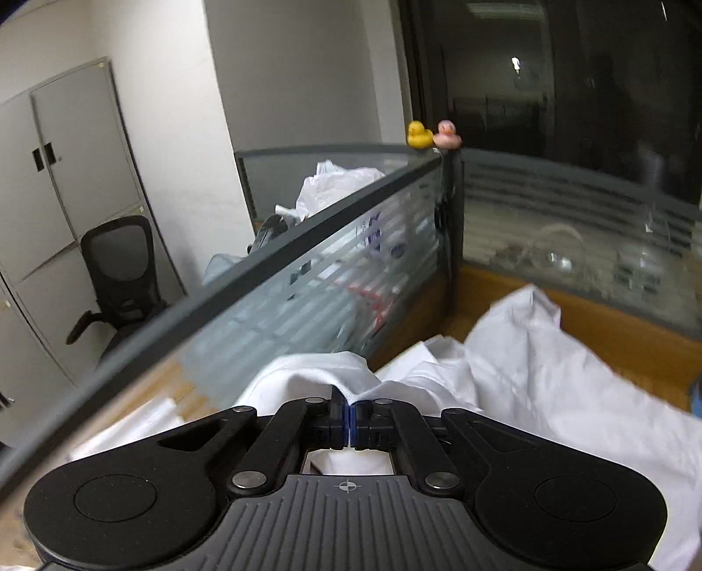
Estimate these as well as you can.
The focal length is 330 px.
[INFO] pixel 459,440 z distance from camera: 8 cm.
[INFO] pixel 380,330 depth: 45 cm.
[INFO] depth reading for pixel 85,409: 14 cm.
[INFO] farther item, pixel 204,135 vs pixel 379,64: Pixel 379,64.
